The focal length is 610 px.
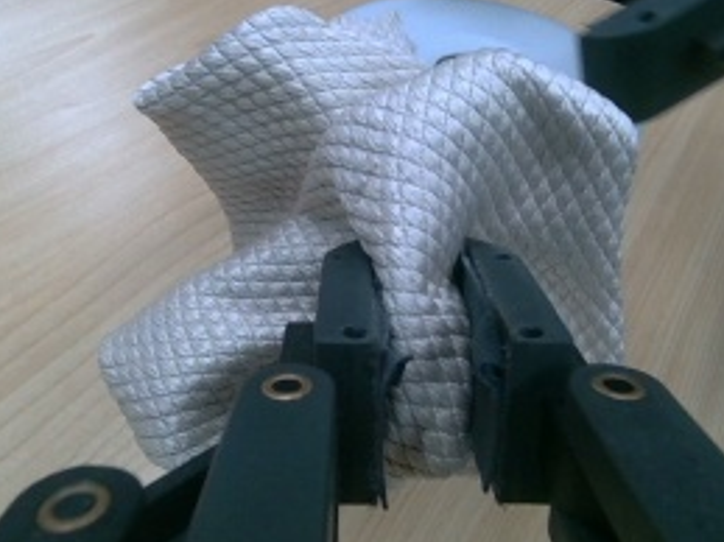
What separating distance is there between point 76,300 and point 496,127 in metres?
0.197

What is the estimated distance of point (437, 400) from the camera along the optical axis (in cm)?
7.9

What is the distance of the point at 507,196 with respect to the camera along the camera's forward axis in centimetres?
9.3

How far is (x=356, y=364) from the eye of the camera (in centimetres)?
6.7

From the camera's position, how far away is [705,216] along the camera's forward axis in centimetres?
31.2

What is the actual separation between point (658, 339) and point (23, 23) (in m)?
0.387

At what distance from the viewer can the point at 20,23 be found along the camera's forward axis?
0.358 meters

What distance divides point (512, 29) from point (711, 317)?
0.573 feet

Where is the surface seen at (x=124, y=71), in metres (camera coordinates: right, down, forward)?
(-0.135, -0.113, 0.339)

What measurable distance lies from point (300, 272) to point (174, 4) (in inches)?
14.42

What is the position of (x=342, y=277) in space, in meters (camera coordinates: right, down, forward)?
(-0.003, 0.001, 0.081)

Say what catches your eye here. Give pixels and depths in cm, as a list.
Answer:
- white quilted cloth [392, 174]: 8.3 cm

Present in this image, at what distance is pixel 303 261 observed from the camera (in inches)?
3.70

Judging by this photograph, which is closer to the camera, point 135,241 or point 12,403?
point 12,403

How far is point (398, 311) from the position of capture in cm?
8.0

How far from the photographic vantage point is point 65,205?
10.47 inches

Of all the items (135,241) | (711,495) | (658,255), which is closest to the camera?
(711,495)

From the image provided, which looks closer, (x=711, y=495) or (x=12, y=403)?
(x=711, y=495)
